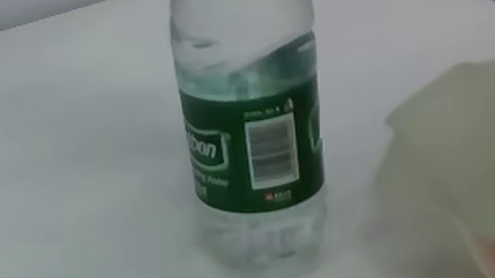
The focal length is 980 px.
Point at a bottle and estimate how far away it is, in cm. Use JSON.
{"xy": [244, 12], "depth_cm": 39.3}
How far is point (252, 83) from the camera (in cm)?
40.1
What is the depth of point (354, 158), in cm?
54.0
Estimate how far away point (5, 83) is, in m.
0.740
